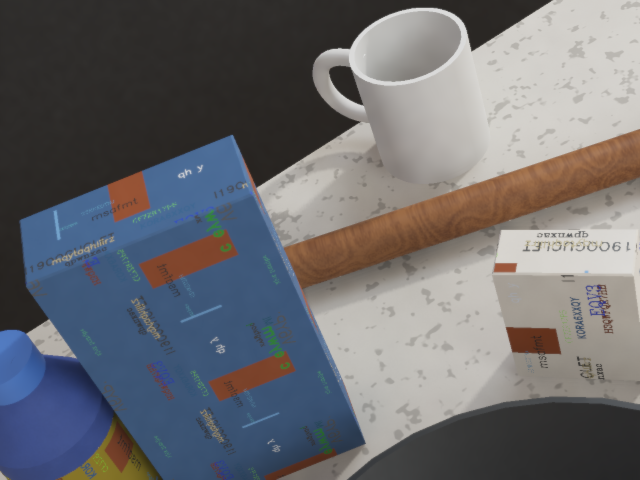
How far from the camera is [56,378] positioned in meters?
0.49

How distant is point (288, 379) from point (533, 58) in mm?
308

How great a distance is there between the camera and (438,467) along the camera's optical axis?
1.642 feet

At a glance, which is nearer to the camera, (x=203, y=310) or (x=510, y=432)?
(x=203, y=310)

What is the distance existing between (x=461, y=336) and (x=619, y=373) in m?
0.08

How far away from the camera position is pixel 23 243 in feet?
1.48

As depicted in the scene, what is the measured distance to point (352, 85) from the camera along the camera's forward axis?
106.4 centimetres

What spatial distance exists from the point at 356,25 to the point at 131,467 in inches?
23.51

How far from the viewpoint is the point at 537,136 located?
0.67m

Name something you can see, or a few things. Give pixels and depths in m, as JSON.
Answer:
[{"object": "box", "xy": [192, 320], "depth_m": 0.469}]

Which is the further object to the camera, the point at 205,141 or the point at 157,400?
the point at 205,141

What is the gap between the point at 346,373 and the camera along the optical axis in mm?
589

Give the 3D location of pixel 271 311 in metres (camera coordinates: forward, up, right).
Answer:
(0.478, -0.030, -0.020)

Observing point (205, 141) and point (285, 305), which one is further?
point (205, 141)

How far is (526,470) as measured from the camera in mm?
501

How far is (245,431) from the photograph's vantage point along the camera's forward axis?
0.53m

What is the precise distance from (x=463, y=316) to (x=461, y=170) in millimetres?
106

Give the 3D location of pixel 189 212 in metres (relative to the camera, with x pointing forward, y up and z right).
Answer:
(0.436, 0.010, -0.050)
